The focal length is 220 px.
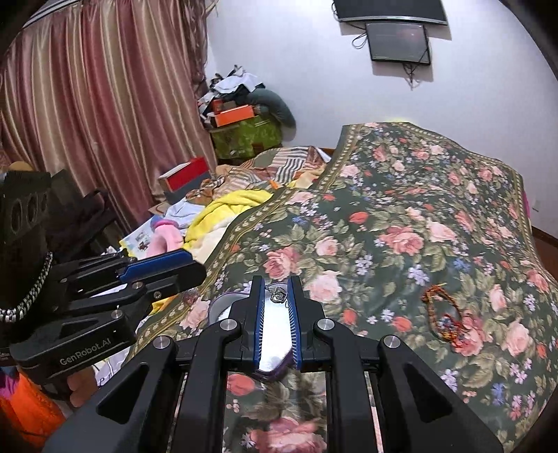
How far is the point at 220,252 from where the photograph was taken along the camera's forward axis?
1.184 ft

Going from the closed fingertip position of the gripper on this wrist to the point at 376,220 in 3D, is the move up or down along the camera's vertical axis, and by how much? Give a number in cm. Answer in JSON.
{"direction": "up", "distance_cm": 5.2}

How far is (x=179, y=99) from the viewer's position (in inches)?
56.79

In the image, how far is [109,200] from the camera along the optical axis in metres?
1.27

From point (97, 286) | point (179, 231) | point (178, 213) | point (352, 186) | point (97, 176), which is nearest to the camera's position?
point (97, 286)

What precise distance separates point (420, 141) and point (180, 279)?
0.83 metres

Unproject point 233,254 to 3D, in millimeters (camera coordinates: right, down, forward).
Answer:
(-58, 37, 324)

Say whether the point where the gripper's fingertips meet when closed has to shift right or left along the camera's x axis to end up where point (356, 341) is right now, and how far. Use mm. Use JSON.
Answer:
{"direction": "right", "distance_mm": 30}

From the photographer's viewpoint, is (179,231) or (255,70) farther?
(255,70)

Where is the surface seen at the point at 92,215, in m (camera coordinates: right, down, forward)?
(-1.201, -0.101, 1.073)

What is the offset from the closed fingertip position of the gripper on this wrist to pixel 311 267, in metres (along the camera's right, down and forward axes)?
(0.050, 0.011, 0.141)

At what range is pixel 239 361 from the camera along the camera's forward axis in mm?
63

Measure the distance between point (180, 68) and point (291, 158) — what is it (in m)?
1.38

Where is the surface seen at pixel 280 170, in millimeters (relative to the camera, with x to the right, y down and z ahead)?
(41, -291, 1025)

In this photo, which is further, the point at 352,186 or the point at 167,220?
the point at 167,220

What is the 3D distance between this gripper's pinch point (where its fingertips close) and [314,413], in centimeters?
13.1

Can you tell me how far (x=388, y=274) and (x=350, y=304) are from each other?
59 millimetres

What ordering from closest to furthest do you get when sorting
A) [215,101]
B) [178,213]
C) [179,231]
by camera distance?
[179,231]
[178,213]
[215,101]

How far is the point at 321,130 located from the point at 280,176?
854 millimetres

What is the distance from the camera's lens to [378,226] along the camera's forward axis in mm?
280

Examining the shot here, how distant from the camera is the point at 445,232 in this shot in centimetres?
24.2

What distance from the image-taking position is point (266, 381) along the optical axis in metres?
0.17

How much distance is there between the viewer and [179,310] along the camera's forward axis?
0.979 feet

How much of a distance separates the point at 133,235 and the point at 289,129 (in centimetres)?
148.4

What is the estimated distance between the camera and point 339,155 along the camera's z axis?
2.076ft

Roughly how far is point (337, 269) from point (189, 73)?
6.720ft

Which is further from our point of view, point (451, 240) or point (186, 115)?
point (186, 115)
